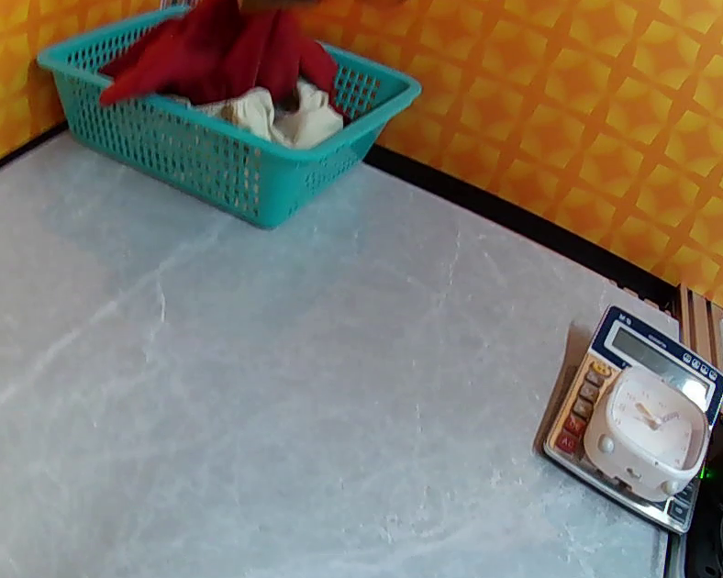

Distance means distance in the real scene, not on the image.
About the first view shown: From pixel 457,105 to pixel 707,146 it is 28.7cm.
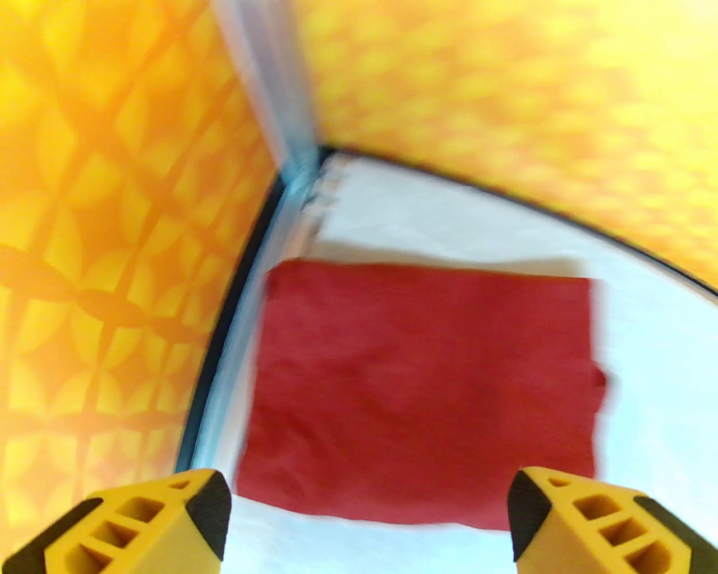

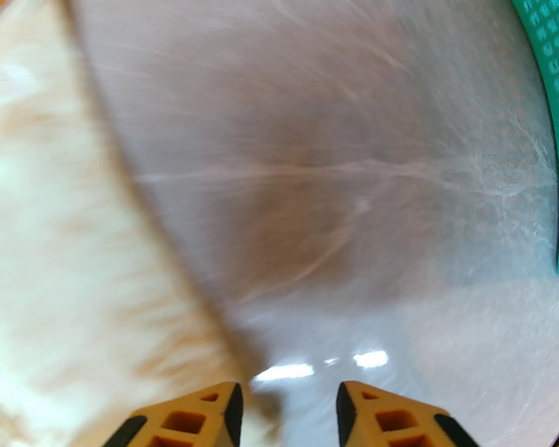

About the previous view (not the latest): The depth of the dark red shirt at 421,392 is 27.2cm.
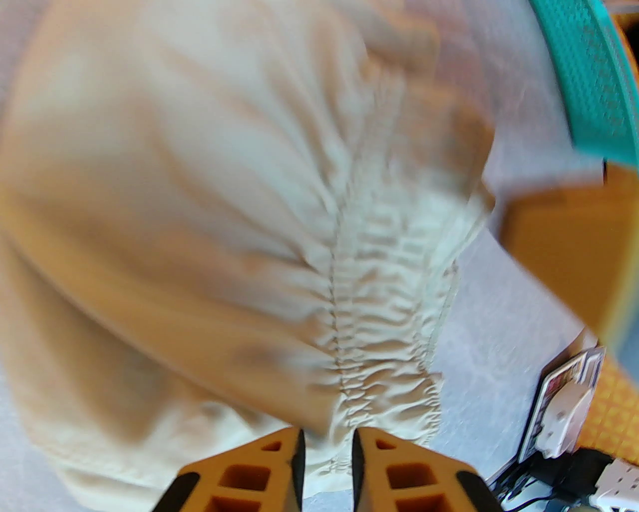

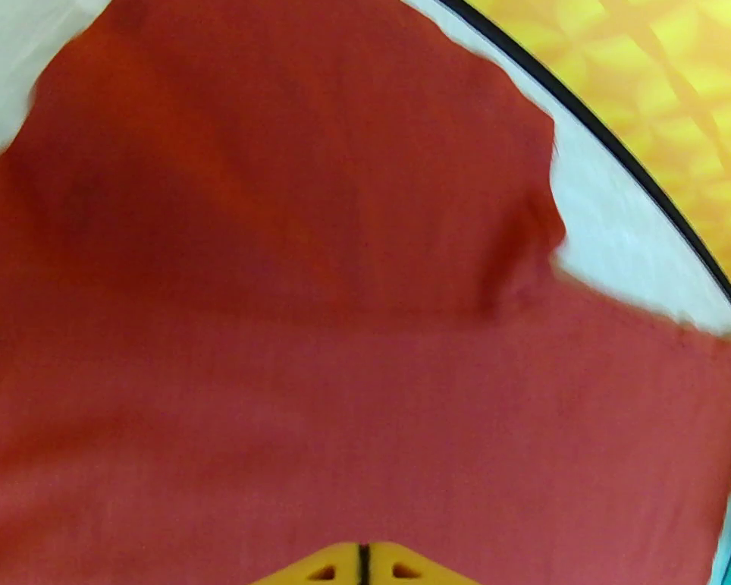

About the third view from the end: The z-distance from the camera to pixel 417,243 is 11.0cm.
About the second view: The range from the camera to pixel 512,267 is 31.8cm.
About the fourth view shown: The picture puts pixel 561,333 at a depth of 32.9cm.
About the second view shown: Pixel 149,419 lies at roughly 24.8cm from the camera.
